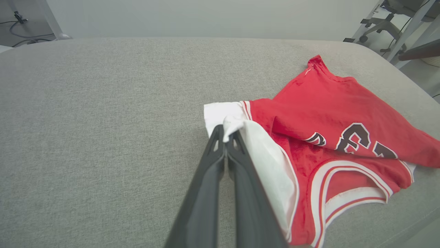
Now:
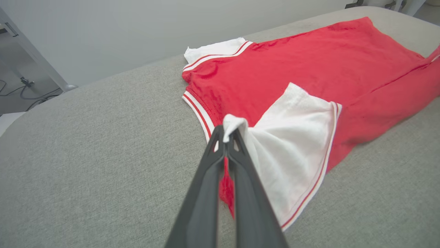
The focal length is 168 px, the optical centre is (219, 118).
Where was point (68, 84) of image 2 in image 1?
[62, 33]
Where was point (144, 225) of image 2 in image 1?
[97, 169]
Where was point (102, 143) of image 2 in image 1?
[80, 94]
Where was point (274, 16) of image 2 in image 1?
[277, 28]
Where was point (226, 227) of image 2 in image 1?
[165, 187]
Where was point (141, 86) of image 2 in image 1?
[131, 55]
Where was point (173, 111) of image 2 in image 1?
[152, 85]
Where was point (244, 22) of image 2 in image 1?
[248, 25]
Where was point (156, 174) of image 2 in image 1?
[120, 133]
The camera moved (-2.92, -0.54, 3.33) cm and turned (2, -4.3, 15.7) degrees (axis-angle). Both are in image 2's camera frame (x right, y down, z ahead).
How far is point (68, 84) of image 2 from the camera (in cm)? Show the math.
In image 1: (62, 33)
Lens distortion: too large to triangulate
Depth ≈ 50.2 cm
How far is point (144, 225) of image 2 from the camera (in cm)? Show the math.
In image 1: (97, 169)
Lens distortion: small
With the camera's turn undone = (97, 169) rotated by (-2, 4.3, -15.7) degrees = (132, 201)
Shift in y = 201 − 225 = -24 px
Pixels from centre = 201 − 118 = 83 px
Depth = (focal length × move down − pixels from centre × move ahead) / shift = (168 × (-0.54) − 83 × 3.33) / (-24) = (-90.72 − 276.39) / (-24) = -367.11 / (-24) = 15.3 cm
